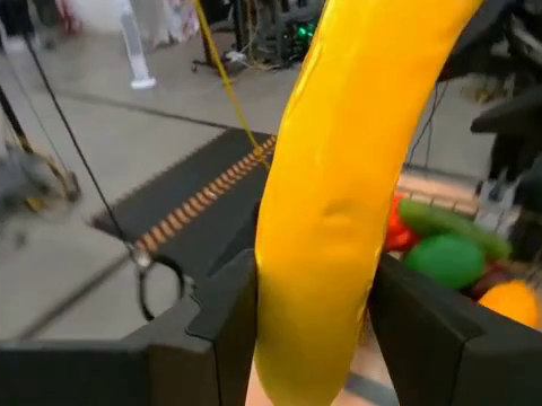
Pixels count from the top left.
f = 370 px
The camera sees the point at (445,111) at a depth of 3.3 m.
Ranking the point at (125,102) and the banana at (364,124) by depth, the farther comes out as the point at (125,102).
The banana at (364,124) and the point at (40,238) are 2.4 m apart.
As far as I can tell, the point at (40,238) is 2.1 m from the camera.
Measured in 3D, the distance from the point at (229,138) to the point at (81,206) is 1.2 m.
Relative to the camera, the point at (229,138) is deeper than the point at (81,206) by 0.7 m.
